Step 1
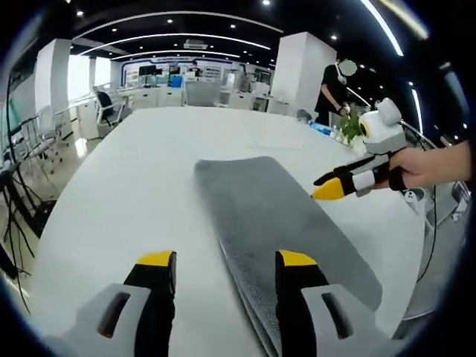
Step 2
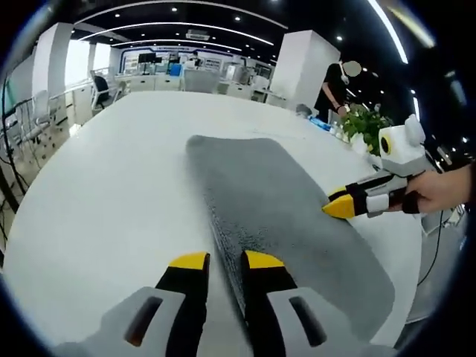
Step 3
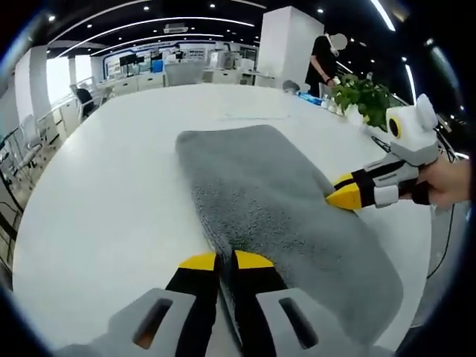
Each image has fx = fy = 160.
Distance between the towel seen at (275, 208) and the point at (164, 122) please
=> approx 0.303 m
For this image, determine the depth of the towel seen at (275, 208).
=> About 0.141 m from the camera.
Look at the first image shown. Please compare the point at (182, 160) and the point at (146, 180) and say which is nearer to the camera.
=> Should be the point at (146, 180).
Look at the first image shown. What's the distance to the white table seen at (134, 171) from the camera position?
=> The camera is 0.267 m from the white table seen at (134, 171).
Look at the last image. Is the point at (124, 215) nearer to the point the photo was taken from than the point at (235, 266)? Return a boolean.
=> False
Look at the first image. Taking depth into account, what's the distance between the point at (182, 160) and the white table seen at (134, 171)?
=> Approximately 0.106 m.
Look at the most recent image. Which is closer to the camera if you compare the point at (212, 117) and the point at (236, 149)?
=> The point at (236, 149), by the look of it.
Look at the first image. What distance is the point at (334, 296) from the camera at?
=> Estimated at 0.047 m.
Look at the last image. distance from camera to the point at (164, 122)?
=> Close to 0.314 m.
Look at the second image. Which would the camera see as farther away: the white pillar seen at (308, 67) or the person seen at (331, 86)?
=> It's the white pillar.
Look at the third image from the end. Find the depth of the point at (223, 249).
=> The point at (223, 249) sits about 0.172 m away.
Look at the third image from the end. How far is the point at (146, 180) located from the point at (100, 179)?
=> Best guess: 0.108 m.
